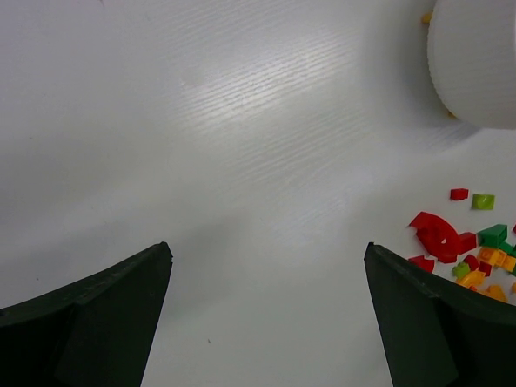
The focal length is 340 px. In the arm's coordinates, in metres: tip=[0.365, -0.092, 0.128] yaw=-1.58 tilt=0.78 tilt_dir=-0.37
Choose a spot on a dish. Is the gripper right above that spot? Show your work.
Dish: pixel (479, 71)
Where the gripper would land: (220, 210)
Error right in the picture ≈ 0.180 m
Error up in the picture ≈ 0.102 m
Picture right, in the arm's axes = (cos(yaw), sin(yaw)) = (cos(-1.58), sin(-1.58)) = (-0.009, -1.000)
Picture up, in the arm's axes = (-sin(yaw), cos(yaw)) = (1.000, -0.009)
Move = error right × picture right + error up × picture up = 0.180 × (-0.009, -1.000) + 0.102 × (1.000, -0.009) = (0.100, -0.181) m
Goal = tip + move = (0.365, -0.092) + (0.100, -0.181) = (0.465, -0.273) m
Distance to move = √(0.100² + (-0.181)²) = 0.207 m
Lined up (within 0.02 m)? 0.207 ≥ 0.02, so no
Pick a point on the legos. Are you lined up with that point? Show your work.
Legos: pixel (484, 255)
Where the gripper would land: (220, 210)
Error right in the picture ≈ 0.289 m
Error up in the picture ≈ -0.068 m
Picture right, in the arm's axes = (cos(yaw), sin(yaw)) = (cos(-1.58), sin(-1.58)) = (-0.009, -1.000)
Picture up, in the arm's axes = (-sin(yaw), cos(yaw)) = (1.000, -0.009)
Move = error right × picture right + error up × picture up = 0.289 × (-0.009, -1.000) + (-0.068) × (1.000, -0.009) = (-0.071, -0.288) m
Goal = tip + move = (0.365, -0.092) + (-0.071, -0.288) = (0.294, -0.380) m
Distance to move = √((-0.071)² + (-0.288)²) = 0.297 m
Lined up (within 0.02 m)? 0.297 ≥ 0.02, so no
